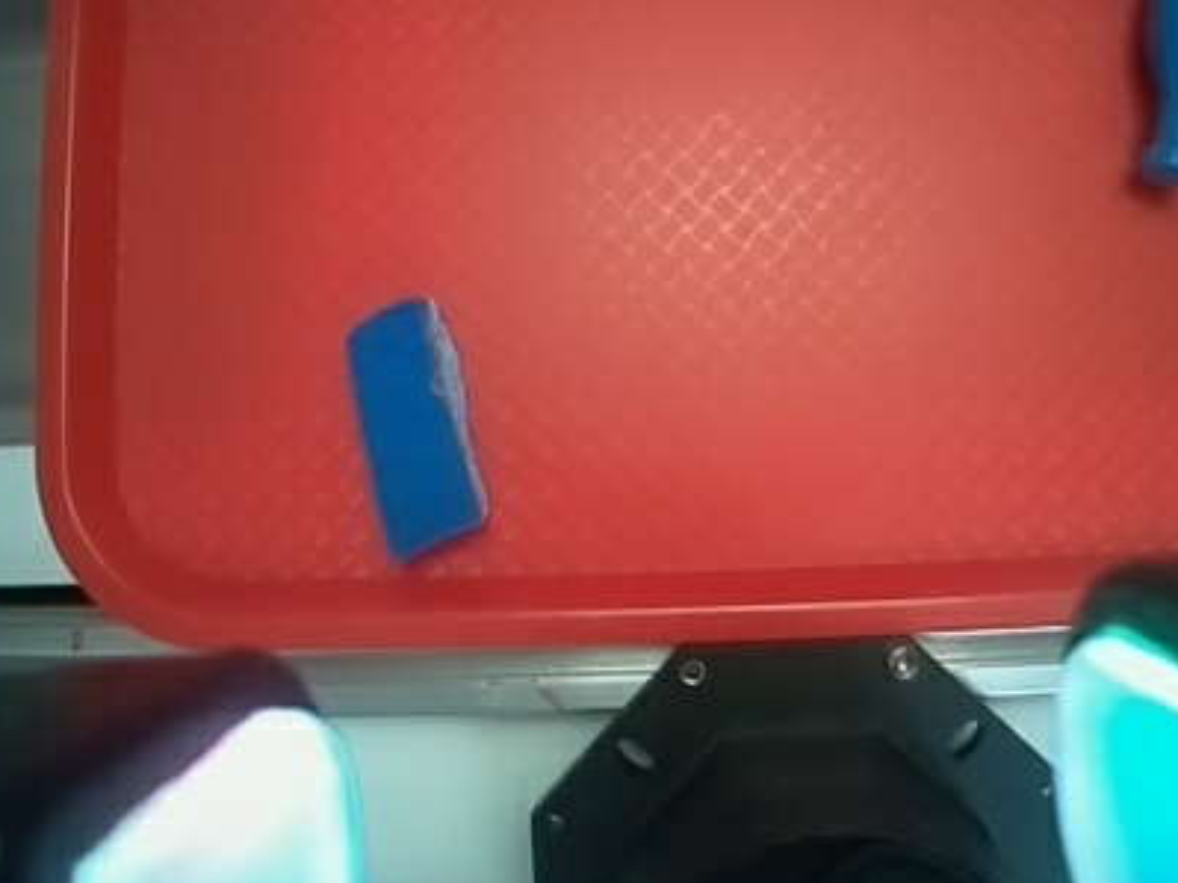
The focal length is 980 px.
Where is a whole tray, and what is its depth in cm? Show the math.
Pixel: (704, 202)
Opposite edges: (44, 188), (1144, 137)
Size in pixels = sqrt((1144 - 44)^2 + (188 - 137)^2) = 1101 px
Physical size ≈ 33.1 cm
Distance = focal length * physical size / size in pixels = 980 * 33.1 / 1101 = 29.5 cm
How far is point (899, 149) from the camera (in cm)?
29.6
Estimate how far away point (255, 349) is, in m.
0.284
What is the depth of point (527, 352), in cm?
28.7
